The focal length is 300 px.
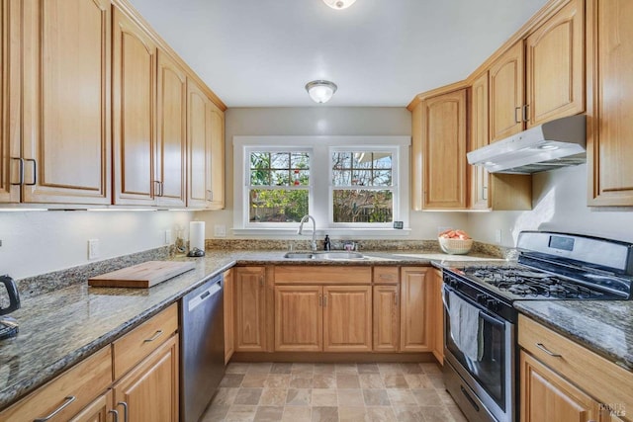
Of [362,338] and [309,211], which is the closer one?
[362,338]

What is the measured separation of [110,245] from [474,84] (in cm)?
297

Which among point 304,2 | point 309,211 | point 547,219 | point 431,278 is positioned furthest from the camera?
point 309,211

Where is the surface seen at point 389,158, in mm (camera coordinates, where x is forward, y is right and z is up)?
(3229, 784, 565)

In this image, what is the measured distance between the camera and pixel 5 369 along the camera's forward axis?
0.78 m

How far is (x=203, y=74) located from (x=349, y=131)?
1.48 m

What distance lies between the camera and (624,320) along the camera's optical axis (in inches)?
44.5

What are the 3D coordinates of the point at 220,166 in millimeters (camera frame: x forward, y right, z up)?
(3031, -976, 451)

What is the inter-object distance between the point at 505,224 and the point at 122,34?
9.72ft

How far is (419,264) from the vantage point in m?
2.49

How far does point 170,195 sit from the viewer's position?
2.05 m

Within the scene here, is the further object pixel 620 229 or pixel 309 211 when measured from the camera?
pixel 309 211

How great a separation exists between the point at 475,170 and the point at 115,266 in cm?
276

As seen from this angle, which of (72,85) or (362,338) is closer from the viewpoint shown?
(72,85)

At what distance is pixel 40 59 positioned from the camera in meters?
1.09

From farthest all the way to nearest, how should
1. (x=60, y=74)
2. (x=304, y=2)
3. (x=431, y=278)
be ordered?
(x=431, y=278) > (x=304, y=2) > (x=60, y=74)

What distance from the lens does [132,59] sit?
1630mm

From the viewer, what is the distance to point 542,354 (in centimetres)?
123

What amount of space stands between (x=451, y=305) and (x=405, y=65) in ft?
5.73

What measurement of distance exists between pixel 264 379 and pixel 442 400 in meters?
1.30

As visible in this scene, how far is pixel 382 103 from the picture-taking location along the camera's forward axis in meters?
3.00

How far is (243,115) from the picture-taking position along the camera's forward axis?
315 centimetres

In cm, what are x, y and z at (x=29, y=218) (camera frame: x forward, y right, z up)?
(143, -137, -4)
